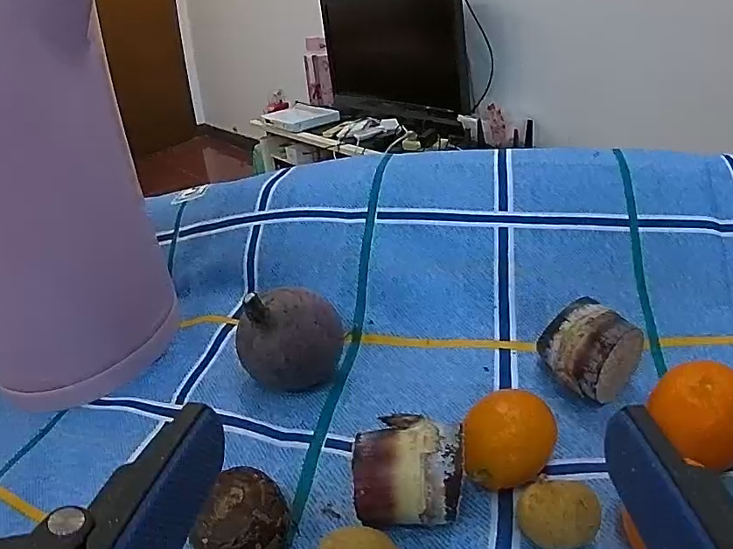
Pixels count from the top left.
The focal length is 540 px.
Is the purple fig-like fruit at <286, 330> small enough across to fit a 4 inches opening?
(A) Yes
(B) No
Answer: A
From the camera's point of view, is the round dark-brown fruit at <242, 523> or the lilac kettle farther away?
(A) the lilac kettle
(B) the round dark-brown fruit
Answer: A
